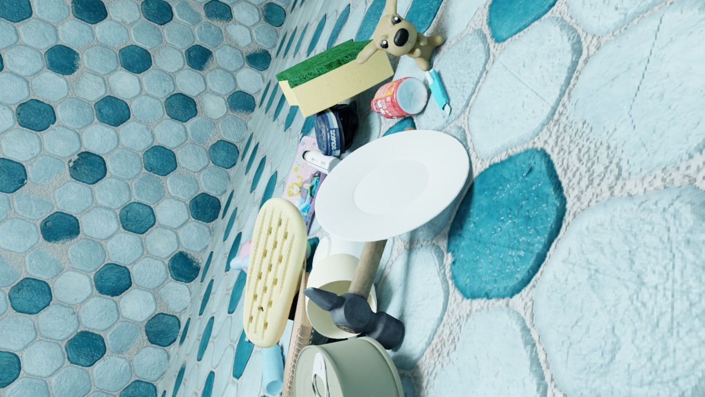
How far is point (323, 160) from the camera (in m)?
1.077
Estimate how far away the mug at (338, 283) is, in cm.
72.1
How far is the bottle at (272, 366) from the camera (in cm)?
97.0
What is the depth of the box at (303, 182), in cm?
118.4
